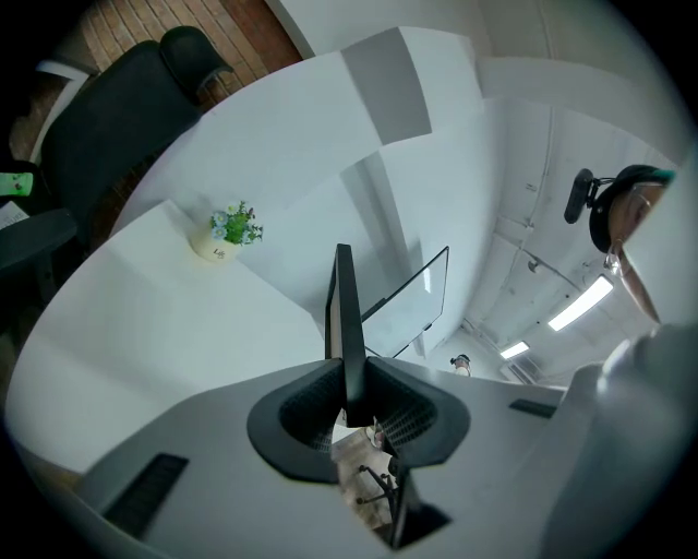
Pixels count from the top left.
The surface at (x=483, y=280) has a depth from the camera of 99.9 inches.
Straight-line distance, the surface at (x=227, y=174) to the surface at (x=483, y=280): 140.0 inches.
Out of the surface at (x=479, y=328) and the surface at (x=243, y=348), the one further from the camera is the surface at (x=479, y=328).
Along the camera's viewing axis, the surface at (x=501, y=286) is 87.6 inches out.
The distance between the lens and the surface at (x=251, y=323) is 15.2 inches.
